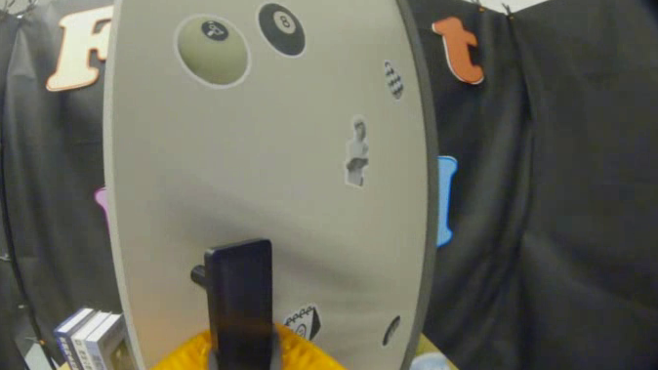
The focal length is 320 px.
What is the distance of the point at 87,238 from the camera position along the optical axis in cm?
27.7

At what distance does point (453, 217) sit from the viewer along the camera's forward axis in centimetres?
63.2

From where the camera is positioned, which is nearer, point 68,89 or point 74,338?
point 74,338

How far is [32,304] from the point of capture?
0.25 metres

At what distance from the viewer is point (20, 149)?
24.4 cm

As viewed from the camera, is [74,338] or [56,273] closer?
[74,338]

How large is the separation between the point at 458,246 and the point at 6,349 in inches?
33.72

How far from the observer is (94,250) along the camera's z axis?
0.919ft

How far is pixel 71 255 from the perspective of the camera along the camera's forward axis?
27.2cm

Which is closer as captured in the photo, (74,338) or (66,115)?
(74,338)

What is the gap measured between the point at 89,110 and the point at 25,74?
0.13 meters

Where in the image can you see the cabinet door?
(265, 162)

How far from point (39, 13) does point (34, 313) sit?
0.49 m

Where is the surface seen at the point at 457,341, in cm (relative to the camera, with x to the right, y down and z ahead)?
(36.8, 45.0, 70.5)

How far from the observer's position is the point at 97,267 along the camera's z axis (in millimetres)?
281

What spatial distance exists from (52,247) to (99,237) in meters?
0.07

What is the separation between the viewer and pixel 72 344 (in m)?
0.19

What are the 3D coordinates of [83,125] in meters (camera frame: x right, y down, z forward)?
(-0.260, -0.082, 0.267)

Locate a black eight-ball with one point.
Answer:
[282,29]
